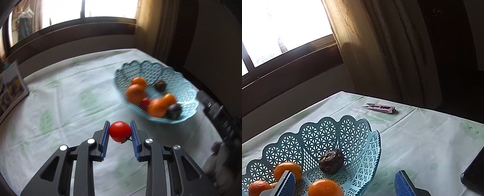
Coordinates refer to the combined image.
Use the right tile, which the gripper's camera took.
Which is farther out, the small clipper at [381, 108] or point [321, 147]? small clipper at [381, 108]
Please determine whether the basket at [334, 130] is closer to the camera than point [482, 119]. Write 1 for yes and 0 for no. 1
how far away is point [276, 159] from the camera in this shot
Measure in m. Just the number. 0.255
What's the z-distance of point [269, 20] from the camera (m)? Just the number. 0.773
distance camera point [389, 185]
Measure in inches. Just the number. 7.2
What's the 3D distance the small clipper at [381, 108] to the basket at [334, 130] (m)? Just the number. 0.138
